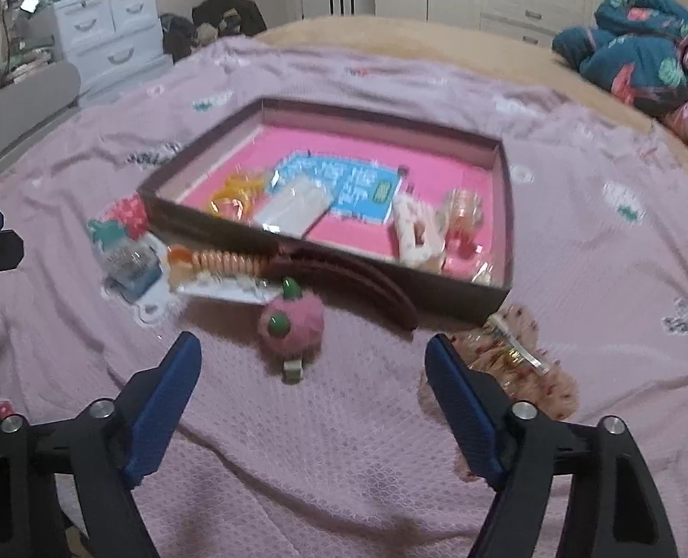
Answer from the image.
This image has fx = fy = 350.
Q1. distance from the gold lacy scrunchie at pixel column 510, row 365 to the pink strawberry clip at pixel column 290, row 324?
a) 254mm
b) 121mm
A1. b

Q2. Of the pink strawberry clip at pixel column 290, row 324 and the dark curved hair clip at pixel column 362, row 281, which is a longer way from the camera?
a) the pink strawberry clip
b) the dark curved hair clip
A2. b

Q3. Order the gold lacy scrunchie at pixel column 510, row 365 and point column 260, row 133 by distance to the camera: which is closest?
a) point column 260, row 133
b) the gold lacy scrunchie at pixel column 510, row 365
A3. b

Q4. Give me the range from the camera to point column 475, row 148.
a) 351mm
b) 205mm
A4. a

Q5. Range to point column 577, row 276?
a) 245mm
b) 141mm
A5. a

